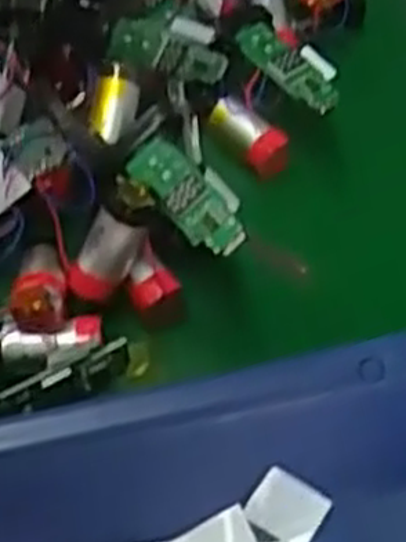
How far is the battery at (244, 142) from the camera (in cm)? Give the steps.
Edges: (215, 105), (285, 166)
Real span ≈ 3.2 cm
Span in pixels = √((285 − 215)² + (166 − 105)²) = 93 px
Focal length ≈ 1030 px
Depth = focal length × real span / span in pixels = 1030 × 3.2 / 93 = 35.4 cm
